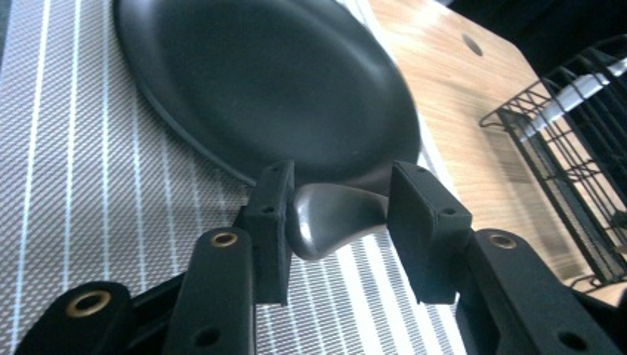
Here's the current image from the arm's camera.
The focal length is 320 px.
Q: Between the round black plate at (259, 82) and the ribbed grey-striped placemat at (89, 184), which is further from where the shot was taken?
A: the round black plate
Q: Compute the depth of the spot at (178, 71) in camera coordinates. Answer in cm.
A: 17.6 cm
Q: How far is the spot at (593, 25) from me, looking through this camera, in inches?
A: 49.3 in
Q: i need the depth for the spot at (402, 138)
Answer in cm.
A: 24.3 cm
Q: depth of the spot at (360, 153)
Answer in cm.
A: 22.7 cm
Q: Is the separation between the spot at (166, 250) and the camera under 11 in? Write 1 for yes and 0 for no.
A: 1
